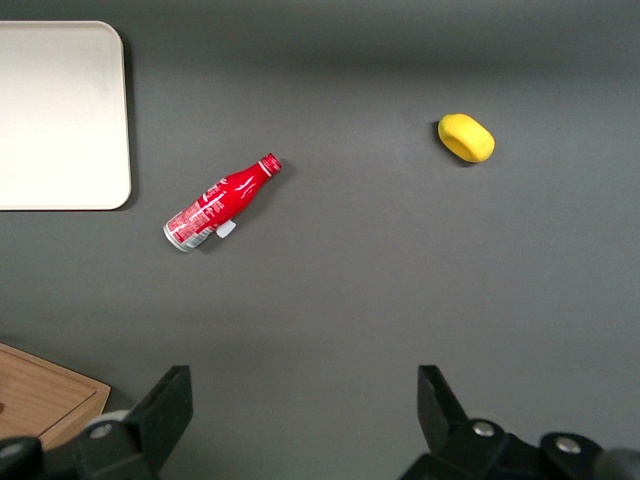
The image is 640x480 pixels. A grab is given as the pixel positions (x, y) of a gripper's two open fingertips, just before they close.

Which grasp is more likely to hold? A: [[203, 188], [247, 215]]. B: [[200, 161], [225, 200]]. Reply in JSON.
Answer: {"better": "A", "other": "finger_hits_object"}

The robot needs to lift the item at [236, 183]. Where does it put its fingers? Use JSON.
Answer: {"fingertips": [[212, 181], [242, 220]]}

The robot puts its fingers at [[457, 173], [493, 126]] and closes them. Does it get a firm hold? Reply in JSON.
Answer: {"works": true}

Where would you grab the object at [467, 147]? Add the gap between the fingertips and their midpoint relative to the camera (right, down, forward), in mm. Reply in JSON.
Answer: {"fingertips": [[445, 157], [485, 125]], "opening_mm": 75, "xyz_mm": [209, -147, 571]}

